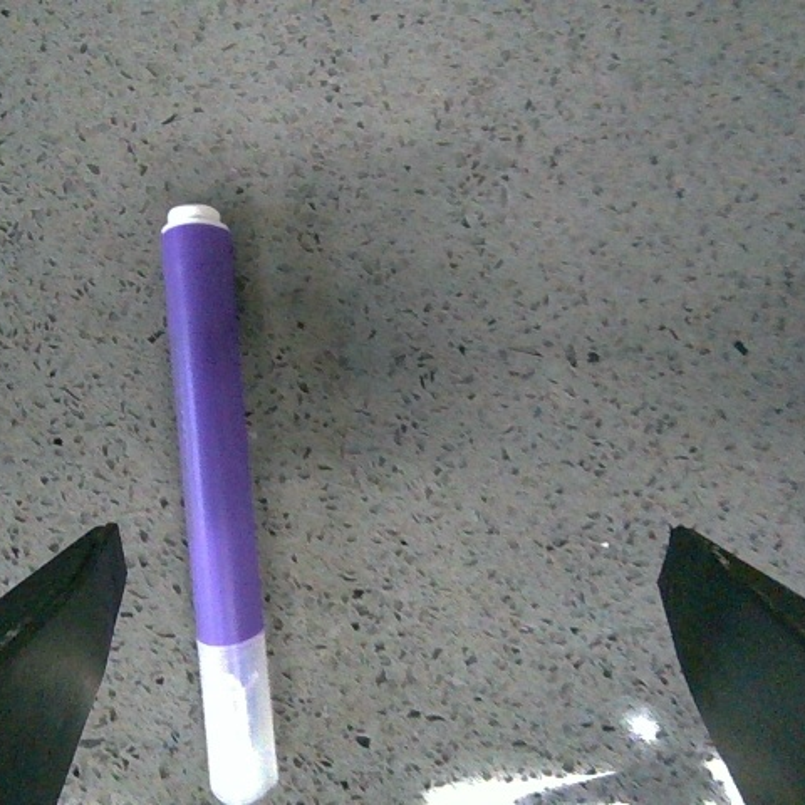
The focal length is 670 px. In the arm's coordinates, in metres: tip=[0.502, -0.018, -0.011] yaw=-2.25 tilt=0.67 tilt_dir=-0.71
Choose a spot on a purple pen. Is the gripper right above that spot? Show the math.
Purple pen: at (198, 250)
Where the gripper would land: (353, 537)
Gap right in the picture ~ -0.037 m
Gap up in the picture ~ 0.062 m
Picture right, in the arm's axes = (cos(yaw), sin(yaw)) = (cos(-2.25), sin(-2.25)) = (-0.628, -0.778)
Picture up, in the arm's axes = (-sin(yaw), cos(yaw)) = (0.778, -0.628)
Move = gap right * picture right + gap up * picture up = -0.037 * (-0.628, -0.778) + 0.062 * (0.778, -0.628) = (0.071, -0.010) m
Goal = tip + move = (0.502, -0.018) + (0.071, -0.010) = (0.573, -0.028) m
Length of the move = sqrt(0.071**2 + (-0.010)**2) = 0.072 m
Lined up (within 0.02 m)? 0.072 >= 0.02, so no
